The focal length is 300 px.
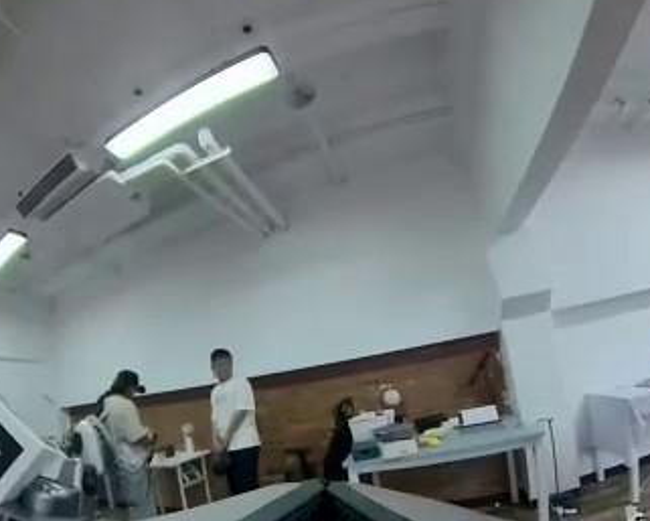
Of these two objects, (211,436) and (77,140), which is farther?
(211,436)

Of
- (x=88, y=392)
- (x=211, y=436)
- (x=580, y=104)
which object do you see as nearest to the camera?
(x=580, y=104)

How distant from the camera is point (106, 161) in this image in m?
1.832

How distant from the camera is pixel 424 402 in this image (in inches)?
83.66

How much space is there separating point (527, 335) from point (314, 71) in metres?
2.385

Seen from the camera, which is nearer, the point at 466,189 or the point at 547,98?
the point at 547,98

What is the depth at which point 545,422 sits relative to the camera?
1.674m

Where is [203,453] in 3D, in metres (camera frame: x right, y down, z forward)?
(-1.129, 1.696, 2.297)

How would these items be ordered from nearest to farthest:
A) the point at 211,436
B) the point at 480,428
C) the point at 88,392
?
the point at 480,428 < the point at 211,436 < the point at 88,392

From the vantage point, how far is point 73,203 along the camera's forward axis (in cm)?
187.8

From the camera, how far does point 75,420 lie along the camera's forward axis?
2844 millimetres

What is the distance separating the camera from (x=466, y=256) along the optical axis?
7.583ft

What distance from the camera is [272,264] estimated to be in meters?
2.705

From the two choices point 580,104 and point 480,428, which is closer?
point 580,104

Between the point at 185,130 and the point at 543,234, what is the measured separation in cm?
287.7

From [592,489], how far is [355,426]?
6.475ft

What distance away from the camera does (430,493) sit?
1.869 m

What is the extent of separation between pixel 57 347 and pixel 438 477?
4.702 meters

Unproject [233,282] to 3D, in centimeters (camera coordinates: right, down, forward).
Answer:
(-83.5, 18.8, 274.5)

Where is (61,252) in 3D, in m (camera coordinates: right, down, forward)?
(-2.694, -0.207, 2.633)

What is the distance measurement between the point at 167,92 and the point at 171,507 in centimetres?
361.0

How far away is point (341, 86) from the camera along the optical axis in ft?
7.039

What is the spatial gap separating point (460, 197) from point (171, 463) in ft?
10.811
